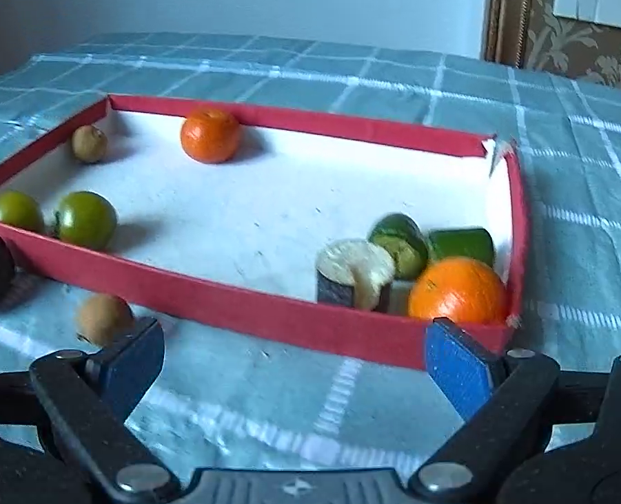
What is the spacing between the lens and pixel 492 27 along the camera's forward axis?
78.5cm

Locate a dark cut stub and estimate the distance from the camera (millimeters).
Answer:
(354, 273), 225 millimeters

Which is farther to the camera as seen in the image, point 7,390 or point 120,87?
point 120,87

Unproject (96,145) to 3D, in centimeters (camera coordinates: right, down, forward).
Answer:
(-15.9, -7.7, 35.4)

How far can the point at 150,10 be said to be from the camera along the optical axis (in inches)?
34.16

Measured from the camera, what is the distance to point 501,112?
18.94 inches

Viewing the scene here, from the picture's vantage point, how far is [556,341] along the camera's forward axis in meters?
0.23

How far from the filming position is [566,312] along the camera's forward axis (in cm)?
24.7

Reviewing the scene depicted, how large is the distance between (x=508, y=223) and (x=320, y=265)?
124mm

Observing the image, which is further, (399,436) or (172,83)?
(172,83)

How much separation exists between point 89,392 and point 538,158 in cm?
40.4

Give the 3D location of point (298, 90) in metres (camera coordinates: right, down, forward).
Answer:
(-0.012, -0.166, 0.513)

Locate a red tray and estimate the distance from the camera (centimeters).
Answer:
[232, 306], 22.0 centimeters

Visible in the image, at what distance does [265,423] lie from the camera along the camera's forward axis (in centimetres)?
19.6

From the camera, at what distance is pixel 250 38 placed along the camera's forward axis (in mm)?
690

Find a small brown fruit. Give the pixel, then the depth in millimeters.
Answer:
(89,143), 351 millimeters

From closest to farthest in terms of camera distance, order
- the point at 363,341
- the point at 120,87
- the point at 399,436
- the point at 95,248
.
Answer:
1. the point at 399,436
2. the point at 363,341
3. the point at 95,248
4. the point at 120,87

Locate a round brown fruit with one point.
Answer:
(103, 317)

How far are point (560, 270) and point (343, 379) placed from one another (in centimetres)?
14.9

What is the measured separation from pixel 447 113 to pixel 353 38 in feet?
1.61

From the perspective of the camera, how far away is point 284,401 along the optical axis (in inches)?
8.06
